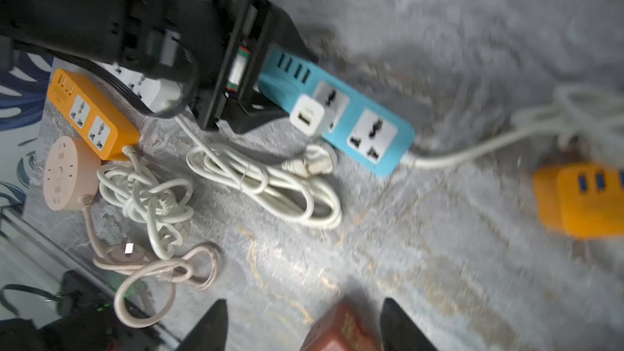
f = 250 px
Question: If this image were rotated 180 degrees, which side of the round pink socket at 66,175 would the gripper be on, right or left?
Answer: left

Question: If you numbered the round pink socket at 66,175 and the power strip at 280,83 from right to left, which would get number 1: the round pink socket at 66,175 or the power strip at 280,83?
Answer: the power strip

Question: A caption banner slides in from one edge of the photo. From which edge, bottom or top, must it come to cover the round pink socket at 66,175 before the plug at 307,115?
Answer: bottom

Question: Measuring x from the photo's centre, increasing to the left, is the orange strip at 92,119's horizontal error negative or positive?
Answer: positive

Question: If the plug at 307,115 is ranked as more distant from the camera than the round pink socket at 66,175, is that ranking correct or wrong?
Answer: wrong

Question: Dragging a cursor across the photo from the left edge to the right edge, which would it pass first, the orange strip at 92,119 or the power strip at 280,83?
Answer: the orange strip

